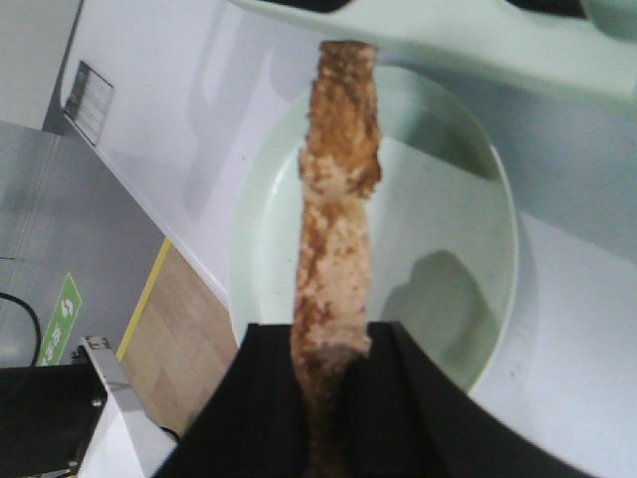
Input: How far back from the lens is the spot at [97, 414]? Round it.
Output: 45 cm.
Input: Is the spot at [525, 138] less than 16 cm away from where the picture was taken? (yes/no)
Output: no
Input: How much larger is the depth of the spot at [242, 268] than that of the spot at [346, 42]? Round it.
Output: About 21 cm further away.
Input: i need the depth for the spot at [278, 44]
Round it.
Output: About 33 cm.
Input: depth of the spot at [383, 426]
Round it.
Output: I'd say 8 cm.
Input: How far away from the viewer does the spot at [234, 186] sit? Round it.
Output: It's 35 cm away.
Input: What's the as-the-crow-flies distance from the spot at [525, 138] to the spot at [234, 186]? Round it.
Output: That's roughly 21 cm.
